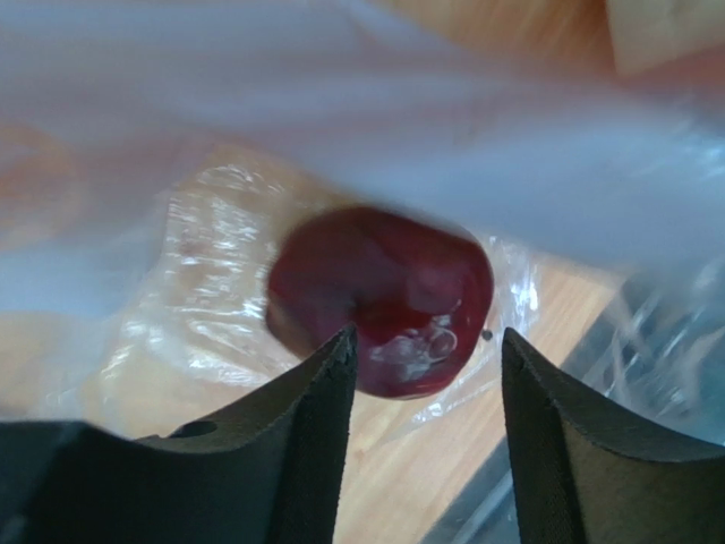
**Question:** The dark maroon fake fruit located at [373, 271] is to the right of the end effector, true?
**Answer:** No.

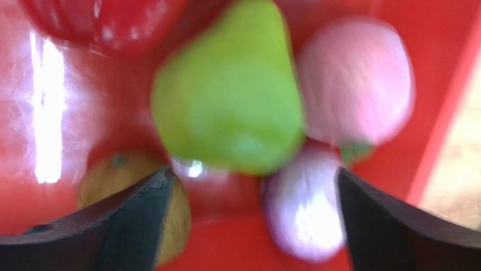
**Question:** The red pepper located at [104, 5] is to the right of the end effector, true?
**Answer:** No.

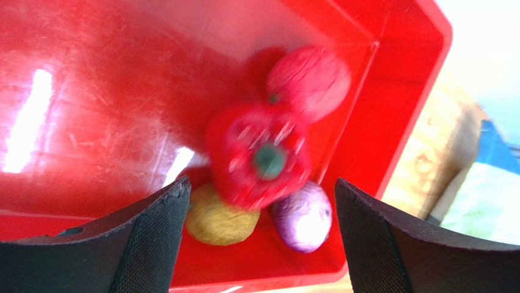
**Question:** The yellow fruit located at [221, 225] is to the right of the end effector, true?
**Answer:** No.

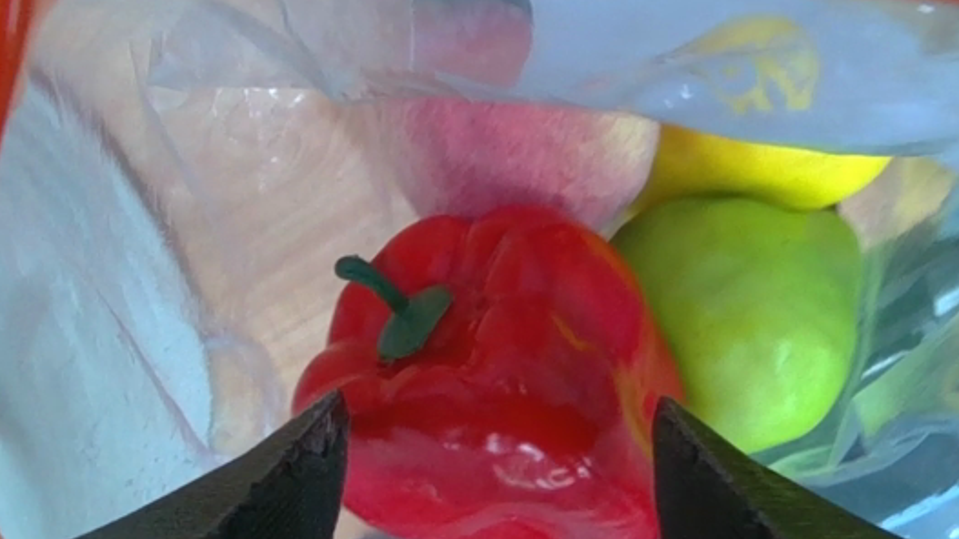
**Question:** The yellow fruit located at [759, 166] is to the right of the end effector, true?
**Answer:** Yes.

